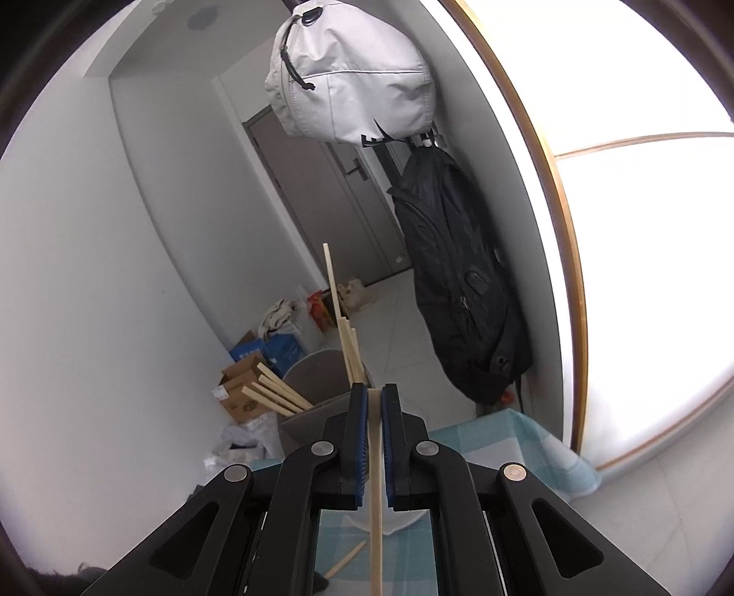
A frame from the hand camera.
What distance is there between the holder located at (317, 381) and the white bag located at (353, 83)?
364 mm
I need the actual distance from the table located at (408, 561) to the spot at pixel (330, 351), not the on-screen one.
229 mm
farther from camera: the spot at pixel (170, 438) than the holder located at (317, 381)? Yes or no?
Yes
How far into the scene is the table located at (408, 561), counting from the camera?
197 mm
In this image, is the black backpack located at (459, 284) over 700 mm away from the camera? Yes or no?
No
